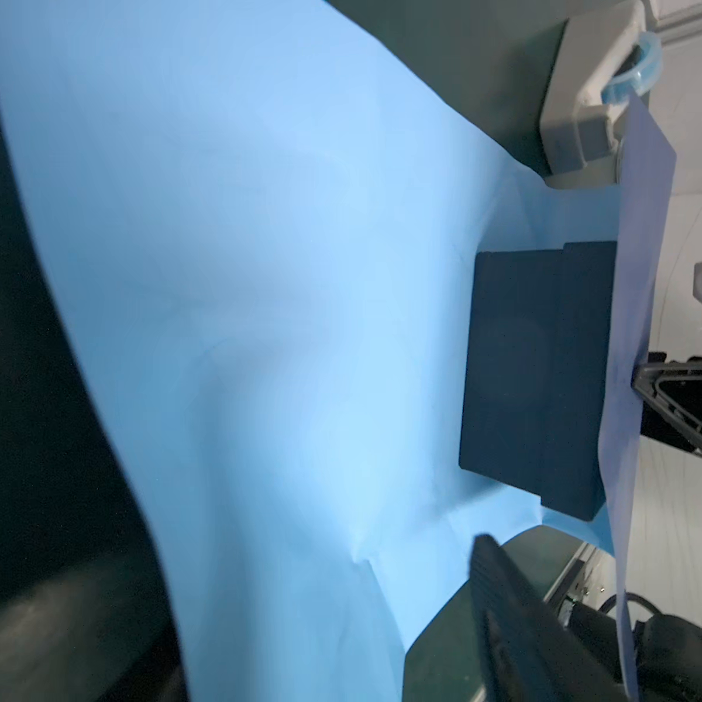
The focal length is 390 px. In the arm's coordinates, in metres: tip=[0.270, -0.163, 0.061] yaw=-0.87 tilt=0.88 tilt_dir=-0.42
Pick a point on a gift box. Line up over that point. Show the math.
Gift box: pixel (529, 376)
Going straight down, the gripper lands at: (240, 491)
Offset right in the picture ≈ 0.150 m
Offset up in the picture ≈ 0.017 m
Picture right, in the arm's axes = (cos(yaw), sin(yaw)) = (cos(-0.87), sin(-0.87)) = (0.645, -0.764)
Picture up, in the arm's axes = (-sin(yaw), cos(yaw)) = (0.764, 0.645)
Move = offset right × picture right + offset up × picture up = 0.150 × (0.645, -0.764) + 0.017 × (0.764, 0.645) = (0.110, -0.104) m
Goal = tip + move = (0.270, -0.163) + (0.110, -0.104) = (0.380, -0.267) m
Length of the move = √(0.110² + (-0.104)²) = 0.151 m
Already lined up (within 0.02 m)? 0.151 ≥ 0.02, so no
